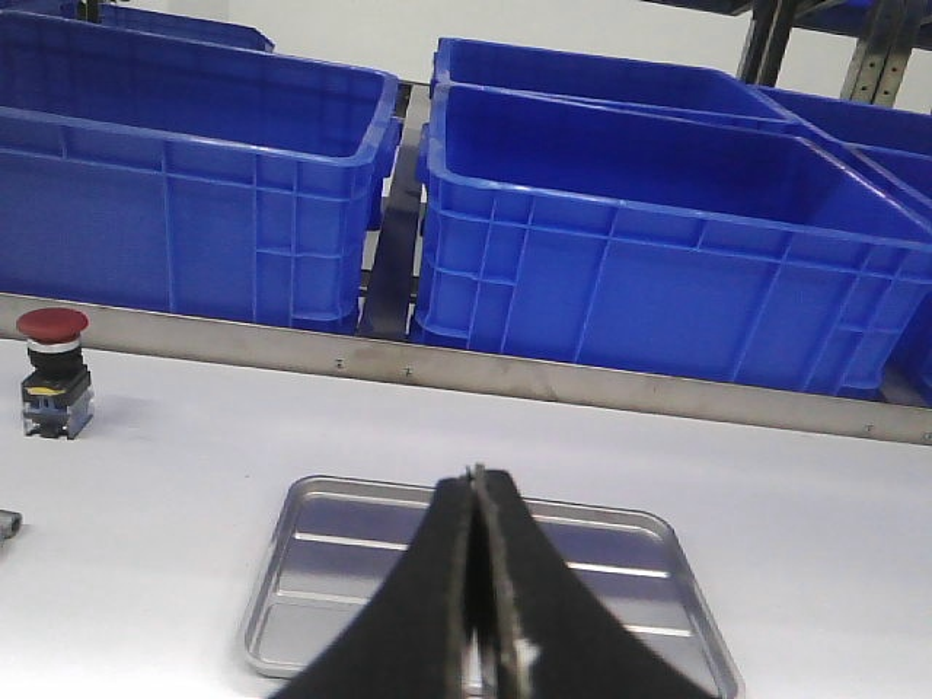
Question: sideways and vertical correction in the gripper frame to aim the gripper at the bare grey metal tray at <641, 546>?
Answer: right by 4.1 inches, down by 8.1 inches

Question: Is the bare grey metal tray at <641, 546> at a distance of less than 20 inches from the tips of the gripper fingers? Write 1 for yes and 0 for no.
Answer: 1

